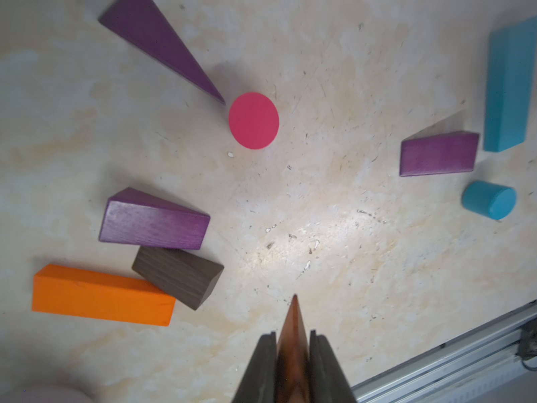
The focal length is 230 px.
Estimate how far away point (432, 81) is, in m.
0.180
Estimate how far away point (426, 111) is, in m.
0.187
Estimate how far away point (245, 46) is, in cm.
14.4
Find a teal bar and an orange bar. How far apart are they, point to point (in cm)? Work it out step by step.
Teal bar: pixel (512, 41), depth ≈ 16.9 cm
Orange bar: pixel (69, 291), depth ≈ 15.9 cm
Offset across the image ≈ 36.6 cm
Depth offset = 16.9 - 15.9 = 1.0 cm
Straight-line distance = √(offset across the image² + depth offset²) = √(36.6² + 1.0²) = 36.6 cm
